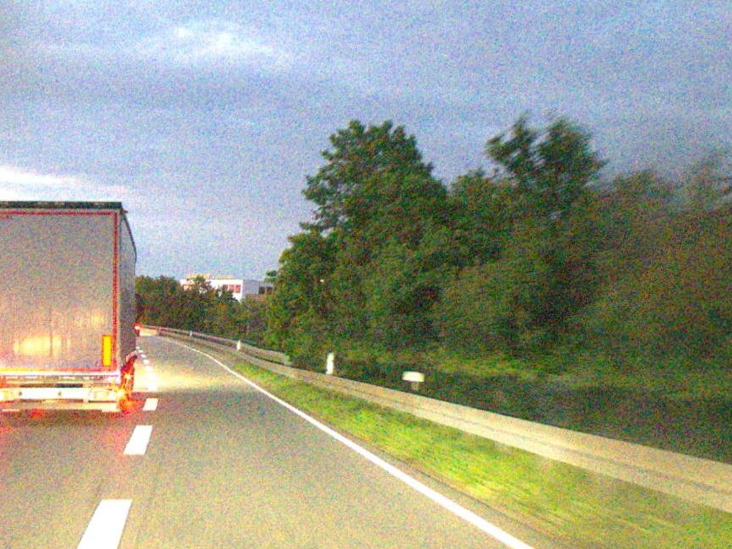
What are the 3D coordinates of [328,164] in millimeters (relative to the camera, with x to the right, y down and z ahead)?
(-1542, -4236, 55524)

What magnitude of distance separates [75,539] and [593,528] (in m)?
4.17

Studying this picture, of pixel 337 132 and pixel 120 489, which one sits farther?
pixel 337 132

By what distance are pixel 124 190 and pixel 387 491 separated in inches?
422

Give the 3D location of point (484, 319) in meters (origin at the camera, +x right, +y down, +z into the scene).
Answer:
(2.71, 1.01, 31.93)

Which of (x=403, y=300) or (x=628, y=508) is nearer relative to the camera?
(x=628, y=508)

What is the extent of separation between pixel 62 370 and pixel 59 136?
449cm

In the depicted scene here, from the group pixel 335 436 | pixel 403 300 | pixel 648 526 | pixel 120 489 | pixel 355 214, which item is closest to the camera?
pixel 648 526

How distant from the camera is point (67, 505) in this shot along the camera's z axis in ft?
41.2

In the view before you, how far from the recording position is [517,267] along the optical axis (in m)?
30.8

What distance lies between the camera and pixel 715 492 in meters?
9.49

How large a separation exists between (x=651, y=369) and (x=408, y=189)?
29.6 meters

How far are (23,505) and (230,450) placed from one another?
6725mm

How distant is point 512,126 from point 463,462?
545 inches

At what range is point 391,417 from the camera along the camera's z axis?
24125 millimetres

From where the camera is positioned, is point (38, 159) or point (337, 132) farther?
point (337, 132)

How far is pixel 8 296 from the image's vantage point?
909 inches

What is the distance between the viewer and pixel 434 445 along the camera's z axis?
59.8 ft

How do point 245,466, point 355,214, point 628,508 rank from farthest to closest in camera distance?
point 355,214 > point 245,466 > point 628,508

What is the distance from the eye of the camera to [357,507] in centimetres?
1281

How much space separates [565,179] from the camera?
99.6ft

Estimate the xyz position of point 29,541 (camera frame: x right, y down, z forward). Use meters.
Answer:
(-2.59, 1.96, 10.26)

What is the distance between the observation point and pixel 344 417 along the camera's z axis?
26.2 m
